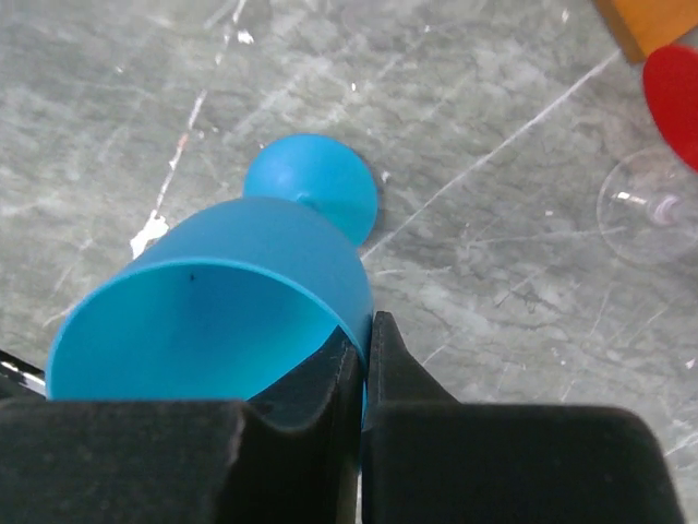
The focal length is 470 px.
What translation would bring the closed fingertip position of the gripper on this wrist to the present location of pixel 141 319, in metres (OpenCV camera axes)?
(-0.070, 0.000, 0.001)

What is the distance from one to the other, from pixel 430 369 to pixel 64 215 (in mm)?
250

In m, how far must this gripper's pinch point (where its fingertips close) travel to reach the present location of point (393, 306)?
0.148

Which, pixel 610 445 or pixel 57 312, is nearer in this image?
pixel 610 445

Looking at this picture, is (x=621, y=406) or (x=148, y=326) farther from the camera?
(x=621, y=406)

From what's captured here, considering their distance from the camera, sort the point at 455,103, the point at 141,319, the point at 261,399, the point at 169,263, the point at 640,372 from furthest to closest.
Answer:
1. the point at 640,372
2. the point at 455,103
3. the point at 141,319
4. the point at 169,263
5. the point at 261,399

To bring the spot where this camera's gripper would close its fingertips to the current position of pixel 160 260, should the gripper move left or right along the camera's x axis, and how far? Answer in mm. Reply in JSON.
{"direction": "left", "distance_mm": 48}

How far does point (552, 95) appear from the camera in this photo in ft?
0.842

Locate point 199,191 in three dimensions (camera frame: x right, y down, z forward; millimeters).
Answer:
(-90, -43, 295)

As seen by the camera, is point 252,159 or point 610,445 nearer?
point 610,445

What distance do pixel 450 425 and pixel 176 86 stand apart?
0.968 ft

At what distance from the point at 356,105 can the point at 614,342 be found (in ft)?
0.704

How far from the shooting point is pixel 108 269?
0.314 meters

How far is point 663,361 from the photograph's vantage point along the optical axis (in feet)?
0.924

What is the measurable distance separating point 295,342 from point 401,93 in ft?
0.527

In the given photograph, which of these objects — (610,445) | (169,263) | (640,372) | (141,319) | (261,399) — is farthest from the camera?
(640,372)

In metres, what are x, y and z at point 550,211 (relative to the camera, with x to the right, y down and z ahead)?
(0.119, -0.030, 0.271)

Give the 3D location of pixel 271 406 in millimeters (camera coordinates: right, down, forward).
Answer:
(-12, 23, 76)

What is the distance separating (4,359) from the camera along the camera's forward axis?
0.339m

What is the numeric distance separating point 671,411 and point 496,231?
16.6 centimetres

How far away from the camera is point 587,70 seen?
251mm

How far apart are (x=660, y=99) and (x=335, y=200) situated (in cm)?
18.3

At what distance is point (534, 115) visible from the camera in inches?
10.24

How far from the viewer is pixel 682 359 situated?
0.918 feet

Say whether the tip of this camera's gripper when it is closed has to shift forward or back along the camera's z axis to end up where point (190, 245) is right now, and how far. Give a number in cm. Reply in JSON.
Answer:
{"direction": "back", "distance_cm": 3.4}

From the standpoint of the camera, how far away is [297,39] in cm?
26.8

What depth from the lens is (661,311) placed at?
27.5 cm
